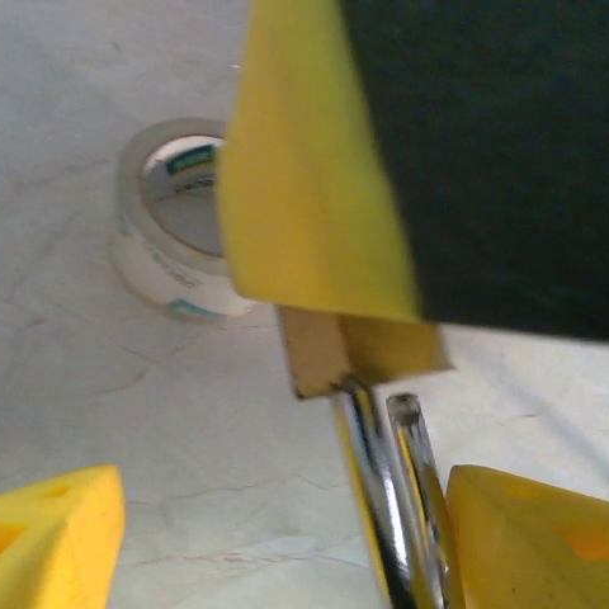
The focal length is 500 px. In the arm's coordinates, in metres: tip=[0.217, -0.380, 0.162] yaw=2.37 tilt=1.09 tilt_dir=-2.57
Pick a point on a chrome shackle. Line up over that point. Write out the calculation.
Chrome shackle: pixel (383, 508)
Spot straight below the gripper: (146, 571)
Error right in the image ≈ 0.011 m
Error up in the image ≈ -0.005 m, ignoring height (the point only appears above the landing spot because of the viewpoint)
Image right, in the arm's axes = (cos(yaw), sin(yaw)) = (cos(2.37), sin(2.37)) = (-0.717, 0.697)
Image up, in the arm's axes = (-sin(yaw), cos(yaw)) = (-0.697, -0.717)
Move = error right · image right + error up · image up = 0.011 · (-0.717, 0.697) + (-0.005) · (-0.697, -0.717) = (-0.004, 0.011) m
Goal = tip + move = (0.217, -0.380) + (-0.004, 0.011) = (0.213, -0.369) m
Distance to move = √((-0.004)² + 0.011²) = 0.012 m
Already lined up (within 0.02 m)? 0.012 < 0.02, so yes
